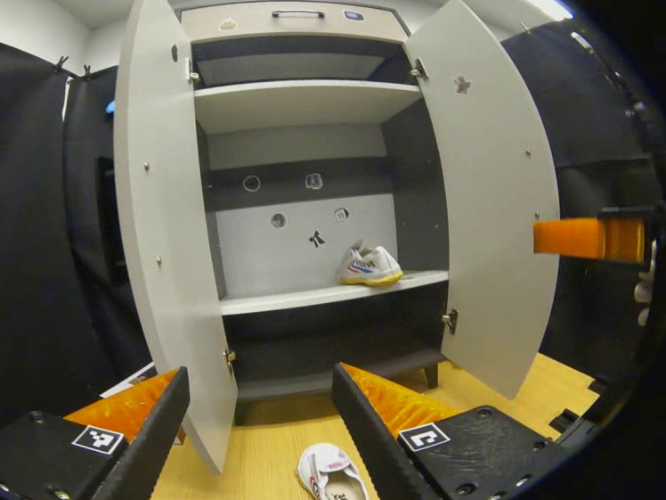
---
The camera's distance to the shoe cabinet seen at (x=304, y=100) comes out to 50.7 cm.
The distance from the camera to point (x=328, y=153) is 72.8 cm.
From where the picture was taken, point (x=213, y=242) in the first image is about 56.4 cm away.
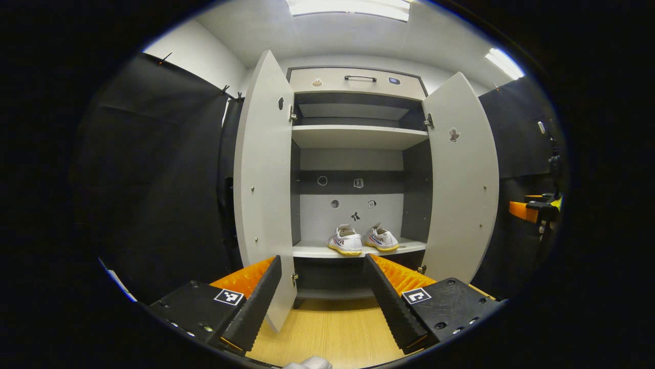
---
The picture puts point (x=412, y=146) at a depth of 60.9 cm.
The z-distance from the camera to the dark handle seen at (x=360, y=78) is 44.3 cm.
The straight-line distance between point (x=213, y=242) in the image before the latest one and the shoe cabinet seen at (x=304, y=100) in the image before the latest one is 39.5 cm.
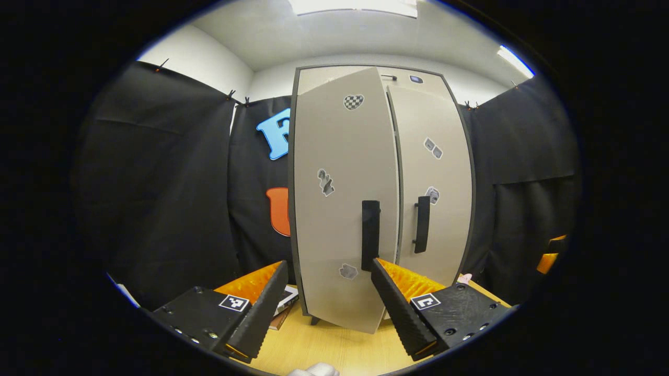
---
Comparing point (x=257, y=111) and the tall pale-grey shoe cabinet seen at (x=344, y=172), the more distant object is point (x=257, y=111).
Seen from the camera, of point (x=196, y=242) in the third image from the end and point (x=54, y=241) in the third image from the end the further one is point (x=54, y=241) in the third image from the end.
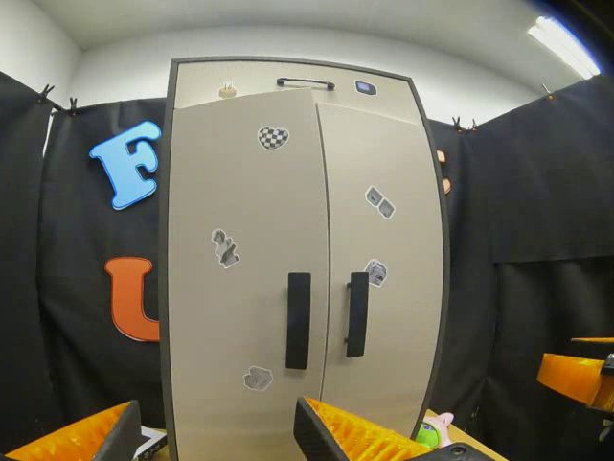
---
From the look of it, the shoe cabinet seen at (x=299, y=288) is 40.0 cm from the camera.
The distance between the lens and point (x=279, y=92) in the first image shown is 44.4 cm.
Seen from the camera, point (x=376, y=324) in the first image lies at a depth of 72.5 cm.
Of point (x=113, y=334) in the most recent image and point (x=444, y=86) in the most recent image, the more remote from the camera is point (x=444, y=86) in the most recent image.
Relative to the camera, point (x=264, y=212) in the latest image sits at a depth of 42.6 cm.
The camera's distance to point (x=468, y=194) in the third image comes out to 33.5 cm.
